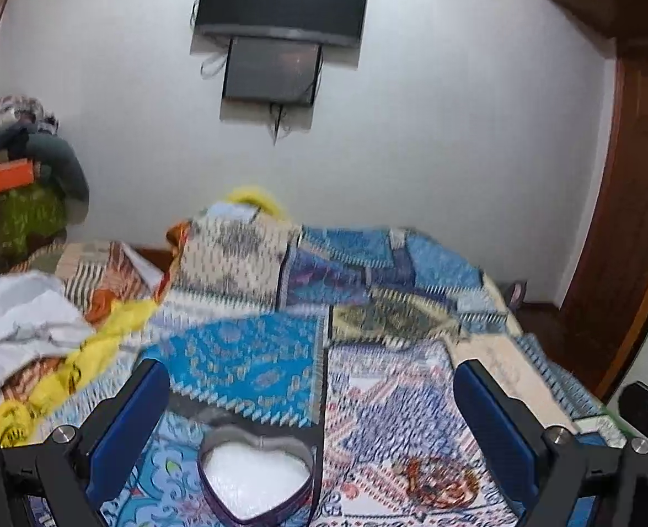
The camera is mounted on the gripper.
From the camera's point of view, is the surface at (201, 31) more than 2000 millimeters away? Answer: nope
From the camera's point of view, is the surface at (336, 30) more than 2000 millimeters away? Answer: nope
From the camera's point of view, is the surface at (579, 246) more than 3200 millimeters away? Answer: nope
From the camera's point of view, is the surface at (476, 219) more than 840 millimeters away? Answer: yep
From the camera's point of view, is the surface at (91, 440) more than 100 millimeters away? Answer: nope
